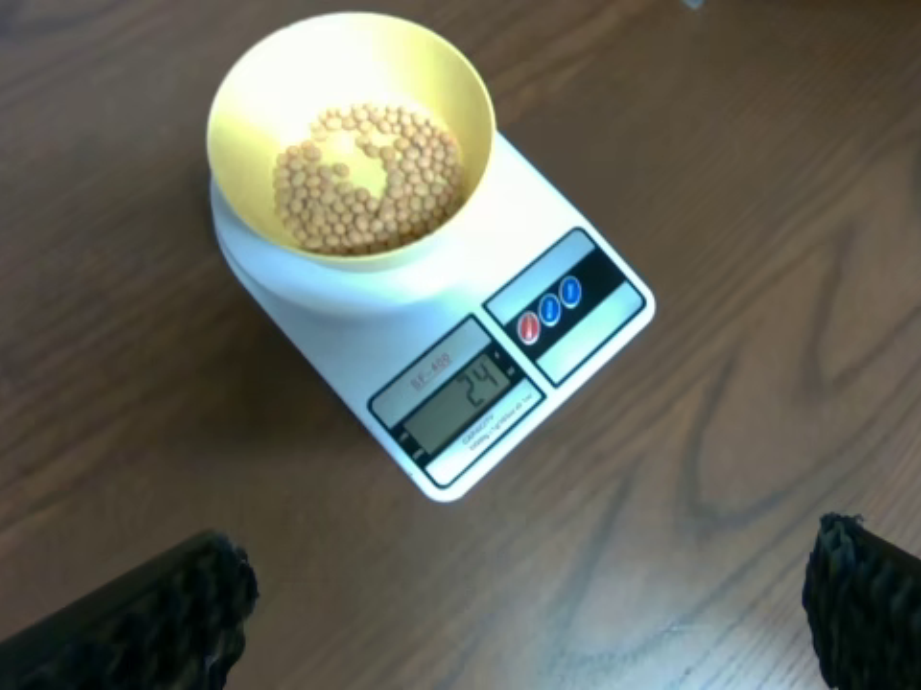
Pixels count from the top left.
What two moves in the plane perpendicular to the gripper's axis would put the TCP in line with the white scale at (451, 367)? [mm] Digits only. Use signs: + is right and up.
-37, -69

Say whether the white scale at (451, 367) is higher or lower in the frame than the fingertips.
higher

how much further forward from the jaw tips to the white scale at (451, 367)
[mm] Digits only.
194

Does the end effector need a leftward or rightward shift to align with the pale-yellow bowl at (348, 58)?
left

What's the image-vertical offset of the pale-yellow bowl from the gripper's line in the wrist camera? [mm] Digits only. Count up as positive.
+65

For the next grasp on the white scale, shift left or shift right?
left

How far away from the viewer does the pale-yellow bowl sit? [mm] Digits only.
289

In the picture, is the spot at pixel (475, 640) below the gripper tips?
yes

